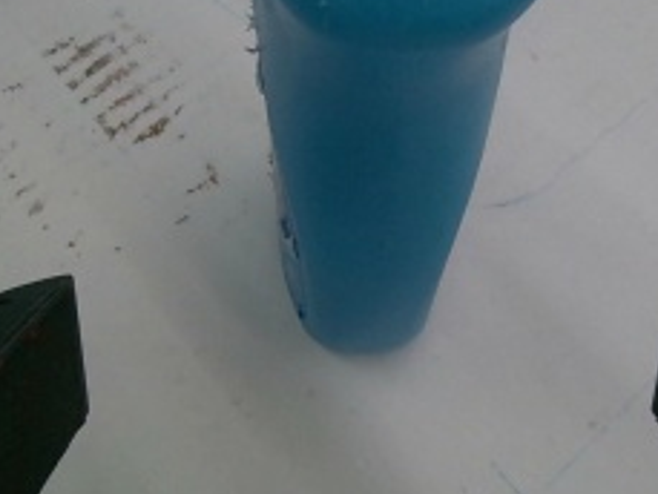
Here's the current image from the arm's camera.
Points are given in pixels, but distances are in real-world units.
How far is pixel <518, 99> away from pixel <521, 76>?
~0.5 inches

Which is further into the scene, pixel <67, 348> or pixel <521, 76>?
pixel <521, 76>

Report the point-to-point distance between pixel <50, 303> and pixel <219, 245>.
~5.7 inches

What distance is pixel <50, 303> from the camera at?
~3.2 inches

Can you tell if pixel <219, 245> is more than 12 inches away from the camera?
no

